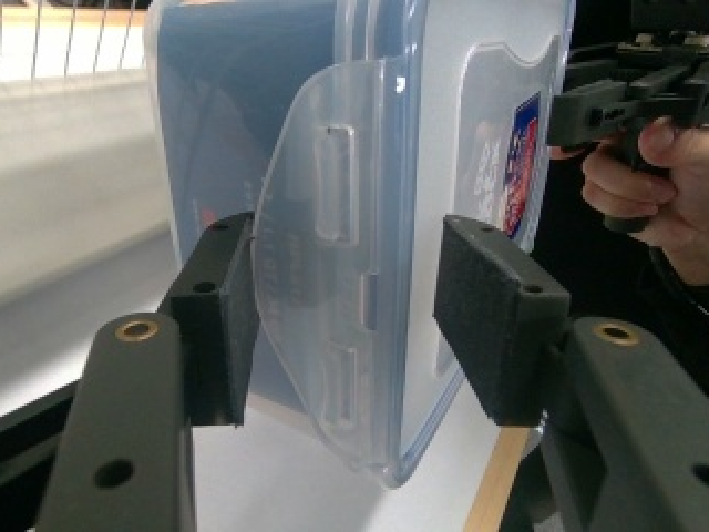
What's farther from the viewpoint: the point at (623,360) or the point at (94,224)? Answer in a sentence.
The point at (94,224) is the more distant one.
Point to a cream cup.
I can't answer that: there isn't a cream cup in the photo.
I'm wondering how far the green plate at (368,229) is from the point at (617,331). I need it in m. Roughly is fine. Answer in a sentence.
I can't find the green plate in this picture.
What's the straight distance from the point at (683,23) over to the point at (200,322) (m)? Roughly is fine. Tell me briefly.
Estimated: 0.29 meters.
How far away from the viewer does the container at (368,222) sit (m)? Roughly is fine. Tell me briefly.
0.11 meters from the camera.
